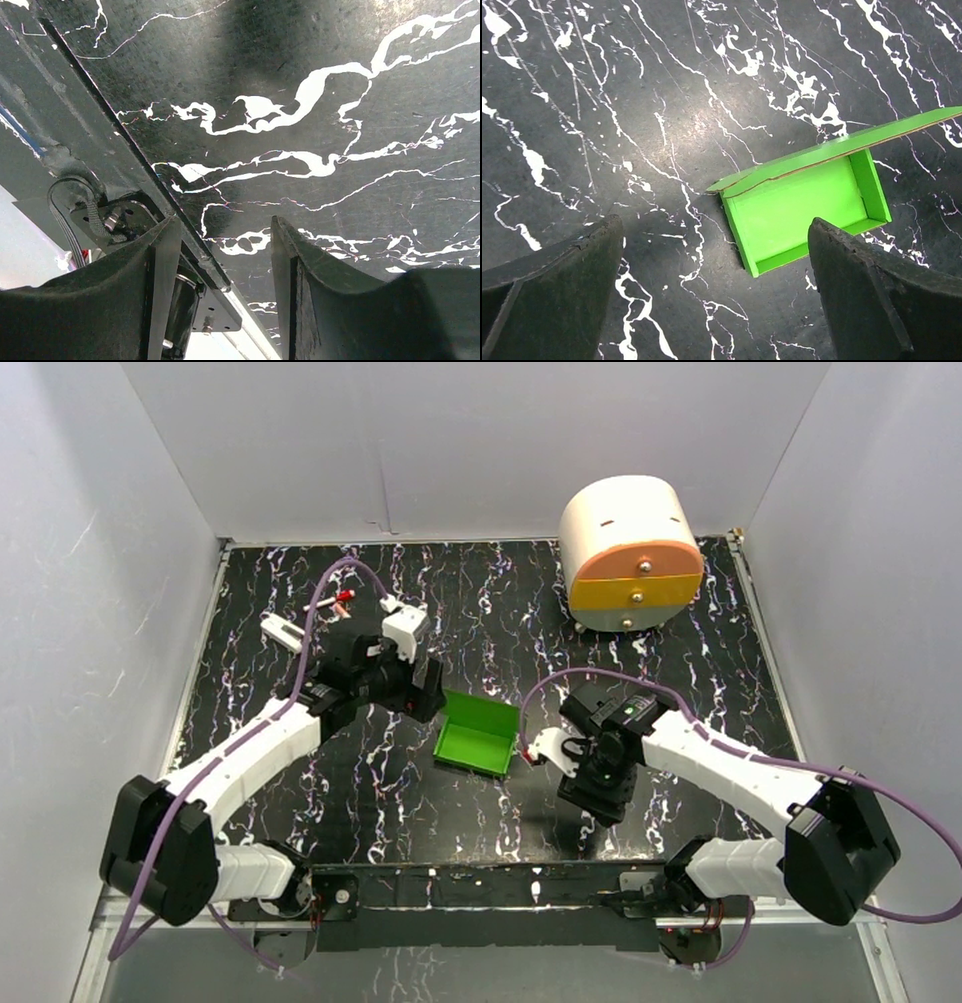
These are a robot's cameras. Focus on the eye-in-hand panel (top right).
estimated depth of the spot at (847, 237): 11.1 cm.
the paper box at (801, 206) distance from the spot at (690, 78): 14.4 cm.
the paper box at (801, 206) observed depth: 28.2 cm.
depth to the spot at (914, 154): 30.8 cm.
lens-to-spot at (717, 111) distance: 27.2 cm.
